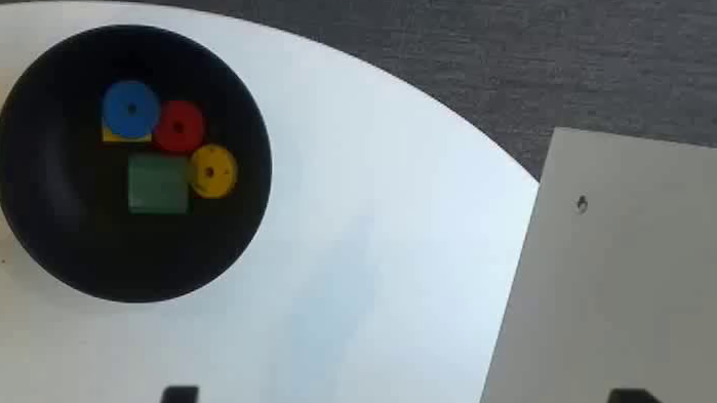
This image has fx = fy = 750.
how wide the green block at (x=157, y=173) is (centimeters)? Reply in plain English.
The breadth of the green block at (x=157, y=173) is about 3.9 centimeters.
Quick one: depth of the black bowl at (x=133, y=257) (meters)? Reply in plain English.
The estimated depth of the black bowl at (x=133, y=257) from the camera is 0.514 meters.
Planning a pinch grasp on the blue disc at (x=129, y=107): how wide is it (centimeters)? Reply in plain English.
A grasp on the blue disc at (x=129, y=107) requires a jaw opening of about 3.6 centimeters.
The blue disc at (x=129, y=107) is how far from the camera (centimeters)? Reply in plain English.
The z-distance from the camera to the blue disc at (x=129, y=107) is 48.4 centimeters.
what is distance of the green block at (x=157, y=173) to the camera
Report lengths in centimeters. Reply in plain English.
The green block at (x=157, y=173) is at a depth of 49.8 centimeters.
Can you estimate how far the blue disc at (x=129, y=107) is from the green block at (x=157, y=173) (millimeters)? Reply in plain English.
The Euclidean distance from the green block at (x=157, y=173) to the blue disc at (x=129, y=107) measures 46 millimeters.
